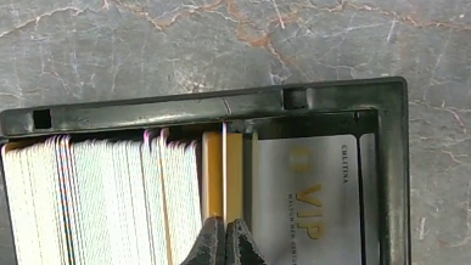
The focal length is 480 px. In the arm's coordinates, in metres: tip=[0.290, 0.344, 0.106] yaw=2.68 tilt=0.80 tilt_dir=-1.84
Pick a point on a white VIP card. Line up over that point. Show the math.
White VIP card: at (304, 178)
Spot straight below the gripper: (240, 213)
Gap right in the picture ~ 0.023 m
Gap up in the picture ~ 0.014 m
Picture right, in the arm's axes = (cos(yaw), sin(yaw)) = (cos(2.68), sin(2.68)) = (-0.895, 0.445)
Picture up, in the arm's axes = (-sin(yaw), cos(yaw)) = (-0.445, -0.895)
Move = gap right * picture right + gap up * picture up = 0.023 * (-0.895, 0.445) + 0.014 * (-0.445, -0.895) = (-0.027, -0.002) m
Target = tip + move = (0.290, 0.344) + (-0.027, -0.002) = (0.263, 0.342) m
Distance to move = sqrt((-0.027)**2 + (-0.002)**2) = 0.027 m
Lined up already (within 0.02 m)? 0.027 >= 0.02, so no
